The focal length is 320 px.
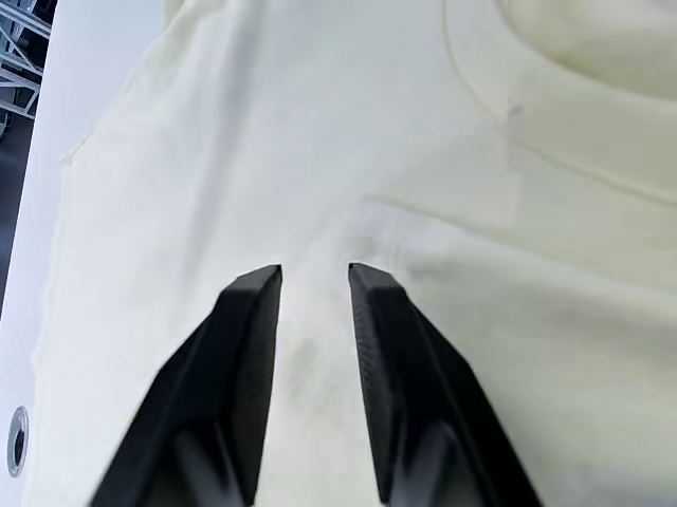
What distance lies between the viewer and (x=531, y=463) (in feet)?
0.314

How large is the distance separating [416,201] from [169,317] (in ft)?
0.530

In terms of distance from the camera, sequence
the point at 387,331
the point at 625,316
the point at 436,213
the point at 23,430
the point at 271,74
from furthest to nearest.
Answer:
the point at 23,430
the point at 271,74
the point at 436,213
the point at 625,316
the point at 387,331

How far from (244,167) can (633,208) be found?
0.171 meters

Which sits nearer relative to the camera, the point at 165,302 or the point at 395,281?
the point at 395,281

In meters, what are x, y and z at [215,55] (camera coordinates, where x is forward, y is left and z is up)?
(0.211, 0.080, 0.140)

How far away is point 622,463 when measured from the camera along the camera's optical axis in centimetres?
8.6

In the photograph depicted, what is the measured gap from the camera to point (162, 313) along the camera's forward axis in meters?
0.201

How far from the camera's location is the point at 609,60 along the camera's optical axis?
0.101 meters

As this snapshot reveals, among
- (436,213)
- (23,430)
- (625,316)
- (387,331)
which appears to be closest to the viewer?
(387,331)

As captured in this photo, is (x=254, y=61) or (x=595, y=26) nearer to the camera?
(x=595, y=26)

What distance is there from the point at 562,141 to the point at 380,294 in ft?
0.276

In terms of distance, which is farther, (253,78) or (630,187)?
(253,78)

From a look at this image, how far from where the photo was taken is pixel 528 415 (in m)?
0.097

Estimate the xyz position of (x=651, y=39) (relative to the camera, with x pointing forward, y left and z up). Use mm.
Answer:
(96, -98, 71)

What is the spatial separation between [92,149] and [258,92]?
0.213 meters

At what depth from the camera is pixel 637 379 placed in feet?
0.282

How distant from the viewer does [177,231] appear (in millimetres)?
205

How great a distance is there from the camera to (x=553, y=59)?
0.354ft

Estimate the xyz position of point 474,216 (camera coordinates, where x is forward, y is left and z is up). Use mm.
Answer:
(110, -47, 18)

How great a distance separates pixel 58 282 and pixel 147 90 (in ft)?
0.646

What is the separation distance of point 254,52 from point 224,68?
22mm

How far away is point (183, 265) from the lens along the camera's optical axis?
0.645 feet
